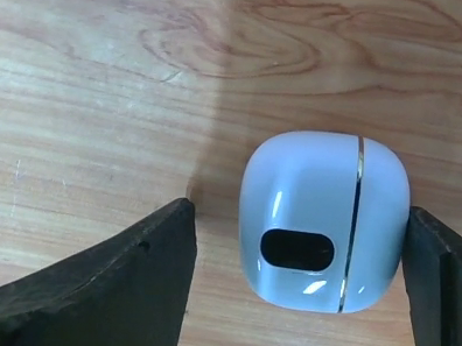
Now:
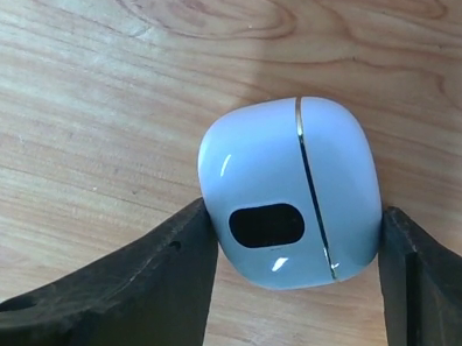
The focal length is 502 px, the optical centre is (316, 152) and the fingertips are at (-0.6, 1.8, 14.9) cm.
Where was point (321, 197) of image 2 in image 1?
[357, 234]
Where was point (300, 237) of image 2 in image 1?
[327, 266]
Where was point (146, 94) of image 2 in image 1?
[179, 134]
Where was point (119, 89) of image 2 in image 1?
[154, 131]
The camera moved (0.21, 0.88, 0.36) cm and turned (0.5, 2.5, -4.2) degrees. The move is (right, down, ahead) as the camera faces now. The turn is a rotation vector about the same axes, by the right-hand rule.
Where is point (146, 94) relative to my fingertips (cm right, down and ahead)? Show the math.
In image 1: (179, 134)
Lens distortion: small
Corrected for the turn = (179, 134) rotated by (-0.5, -2.5, 4.2) degrees = (157, 127)
Disparity in y = 127 - 94 = 33 px
Pixels from centre = 127 - 152 = -25 px
Depth = (focal length · move down - pixels from centre · move ahead) / disparity = (502 · 0.88 - (-25) · 0.36) / 33 = (441.76 - (-9)) / 33 = 450.76 / 33 = 13.7 cm
Right of the camera = (x - centre x) · depth / focal length = (146 - 316) · 13.7 / 502 = -4.6 cm
Down from the camera = (y - centre y) · depth / focal length = (94 - 152) · 13.7 / 502 = -1.6 cm
From the fingertips = (right, down, depth) - fingertips = (-4.6, -1.6, 13.7) - (-0.6, 1.8, 14.9) = (-4.0, -3.4, -1.2) cm
Would closing now pinch that exact spot? no
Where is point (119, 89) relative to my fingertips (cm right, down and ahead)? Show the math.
In image 1: (154, 131)
Lens distortion: small
Corrected for the turn = (154, 131) rotated by (-0.5, -2.5, 4.2) degrees = (131, 122)
Disparity in y = 122 - 89 = 33 px
Pixels from centre = 122 - 152 = -30 px
Depth = (focal length · move down - pixels from centre · move ahead) / disparity = (502 · 0.88 - (-30) · 0.36) / 33 = (441.76 - (-10.8)) / 33 = 452.56 / 33 = 13.7 cm
Right of the camera = (x - centre x) · depth / focal length = (119 - 316) · 13.7 / 502 = -5.4 cm
Down from the camera = (y - centre y) · depth / focal length = (89 - 152) · 13.7 / 502 = -1.7 cm
From the fingertips = (right, down, depth) - fingertips = (-5.4, -1.7, 13.7) - (-0.6, 1.8, 14.9) = (-4.8, -3.5, -1.2) cm
Would closing now pinch that exact spot? no
